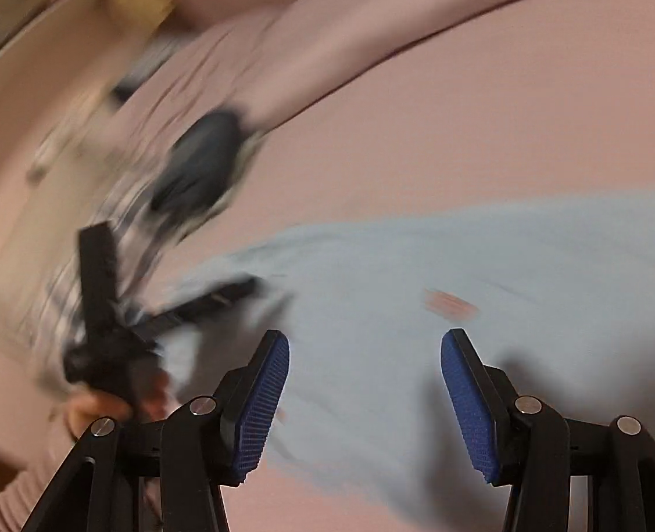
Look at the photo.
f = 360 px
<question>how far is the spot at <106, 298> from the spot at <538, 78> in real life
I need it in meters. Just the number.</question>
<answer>0.360</answer>
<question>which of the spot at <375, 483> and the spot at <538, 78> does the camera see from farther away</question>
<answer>spot at <538, 78></answer>
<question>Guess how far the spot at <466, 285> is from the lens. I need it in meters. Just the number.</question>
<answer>0.171</answer>
